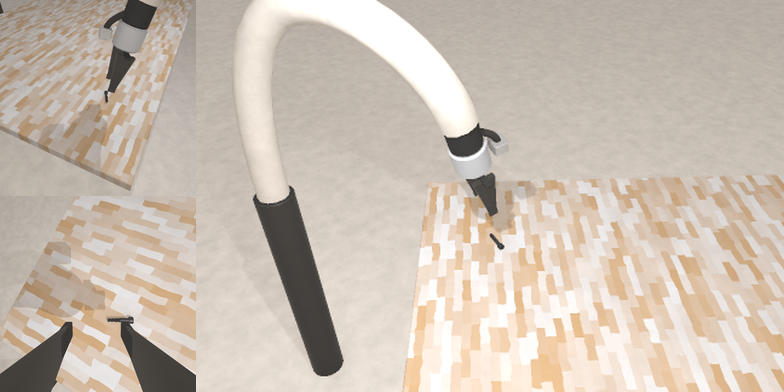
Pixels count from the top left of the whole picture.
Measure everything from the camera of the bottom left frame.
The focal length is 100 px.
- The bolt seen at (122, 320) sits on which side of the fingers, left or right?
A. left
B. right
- B
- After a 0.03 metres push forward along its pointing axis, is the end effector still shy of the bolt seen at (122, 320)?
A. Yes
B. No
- A
